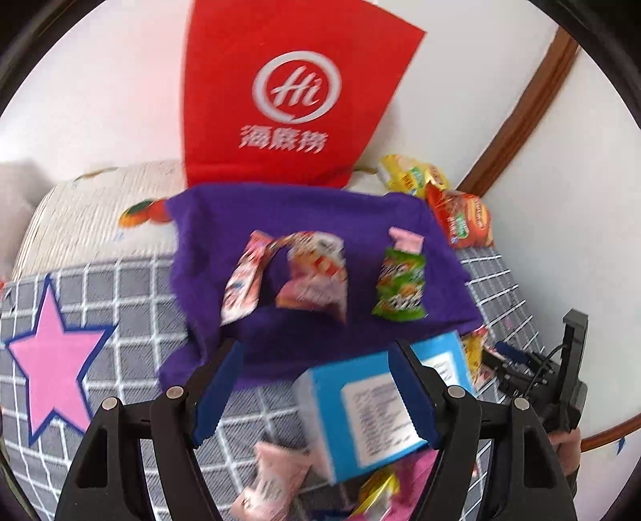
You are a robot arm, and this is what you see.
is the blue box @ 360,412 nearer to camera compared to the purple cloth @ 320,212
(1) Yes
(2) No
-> (1) Yes
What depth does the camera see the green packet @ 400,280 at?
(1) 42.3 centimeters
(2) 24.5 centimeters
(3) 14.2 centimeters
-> (2) 24.5 centimeters
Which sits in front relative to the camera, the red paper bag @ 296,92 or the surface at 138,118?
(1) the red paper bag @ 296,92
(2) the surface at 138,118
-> (1) the red paper bag @ 296,92
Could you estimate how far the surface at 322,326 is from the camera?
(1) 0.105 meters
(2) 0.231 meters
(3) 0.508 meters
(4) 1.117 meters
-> (2) 0.231 meters
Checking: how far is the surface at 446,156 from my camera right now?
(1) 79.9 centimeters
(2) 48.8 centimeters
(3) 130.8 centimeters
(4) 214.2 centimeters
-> (2) 48.8 centimeters
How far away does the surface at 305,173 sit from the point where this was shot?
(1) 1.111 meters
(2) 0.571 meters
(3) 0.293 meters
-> (3) 0.293 meters
